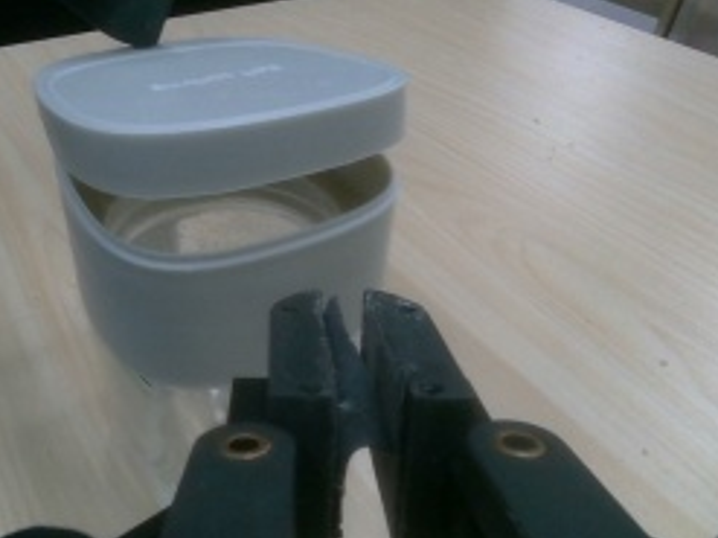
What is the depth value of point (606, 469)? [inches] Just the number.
8.6
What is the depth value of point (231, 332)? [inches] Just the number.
5.0
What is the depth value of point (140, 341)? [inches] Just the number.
5.1
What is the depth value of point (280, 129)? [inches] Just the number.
5.3
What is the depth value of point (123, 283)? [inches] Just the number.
4.8
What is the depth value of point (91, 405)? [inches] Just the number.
8.3
